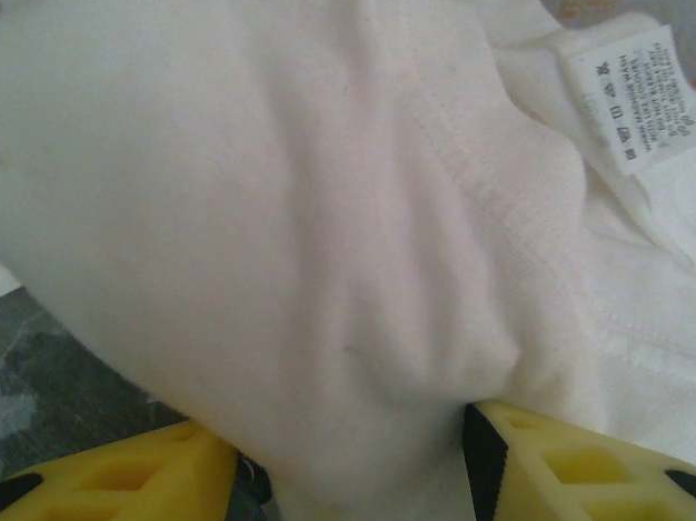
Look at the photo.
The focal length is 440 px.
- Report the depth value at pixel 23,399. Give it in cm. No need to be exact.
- 9 cm
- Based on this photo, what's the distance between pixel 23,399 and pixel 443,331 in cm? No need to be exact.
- 9 cm
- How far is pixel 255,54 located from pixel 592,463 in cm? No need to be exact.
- 9 cm
